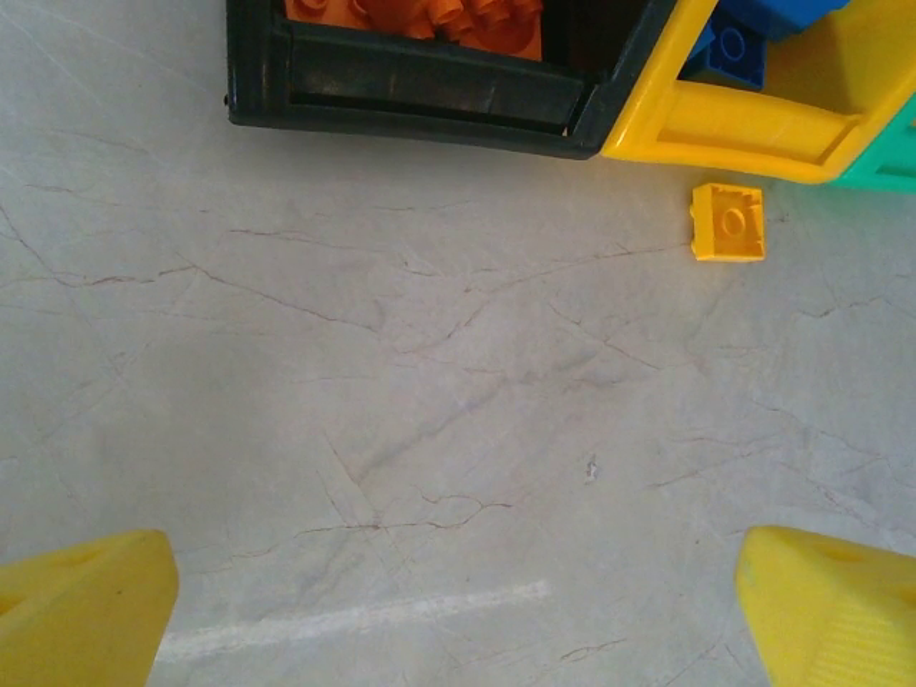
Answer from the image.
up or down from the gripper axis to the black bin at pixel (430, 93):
Up.
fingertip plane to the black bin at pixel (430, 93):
111 mm.
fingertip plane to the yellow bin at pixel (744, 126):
149 mm.
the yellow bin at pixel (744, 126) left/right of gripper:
Right.
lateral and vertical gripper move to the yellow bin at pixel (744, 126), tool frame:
107 mm right; 55 mm up.
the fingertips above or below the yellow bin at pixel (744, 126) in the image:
Below.
